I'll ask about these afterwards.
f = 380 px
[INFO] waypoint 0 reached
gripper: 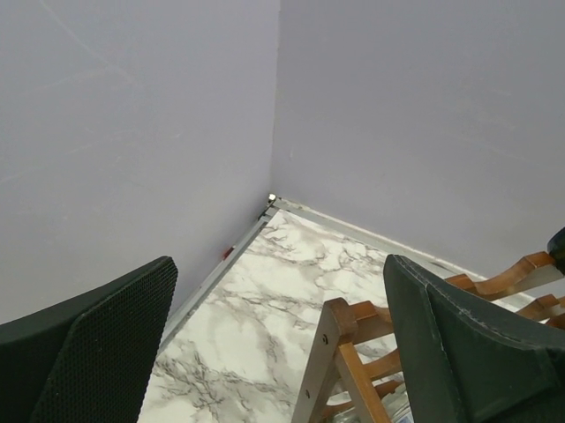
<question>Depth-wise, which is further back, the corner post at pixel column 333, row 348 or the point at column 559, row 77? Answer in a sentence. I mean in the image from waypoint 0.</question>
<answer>The point at column 559, row 77 lies farther out.</answer>
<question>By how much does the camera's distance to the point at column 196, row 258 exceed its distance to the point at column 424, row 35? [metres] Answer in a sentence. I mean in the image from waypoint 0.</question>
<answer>Depth difference is 0.114 m.</answer>
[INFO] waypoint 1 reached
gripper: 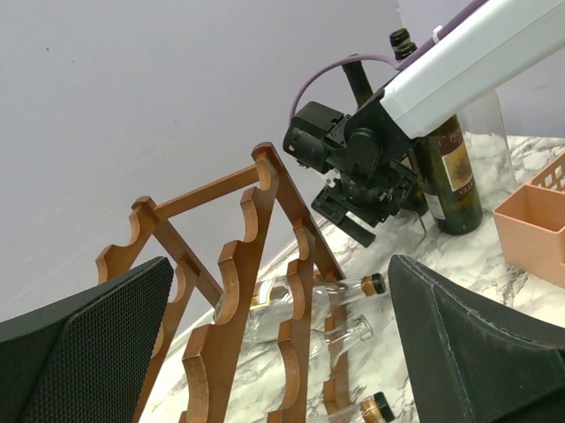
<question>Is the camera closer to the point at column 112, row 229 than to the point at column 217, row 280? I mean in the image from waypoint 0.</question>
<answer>yes</answer>
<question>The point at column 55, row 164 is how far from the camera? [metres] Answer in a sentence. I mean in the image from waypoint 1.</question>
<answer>It's 0.561 m away.</answer>
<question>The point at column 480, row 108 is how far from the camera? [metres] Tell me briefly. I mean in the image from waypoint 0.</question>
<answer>Looks like 0.504 m.</answer>
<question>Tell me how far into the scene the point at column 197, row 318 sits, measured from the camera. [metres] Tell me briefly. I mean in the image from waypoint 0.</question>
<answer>Roughly 0.561 m from the viewpoint.</answer>
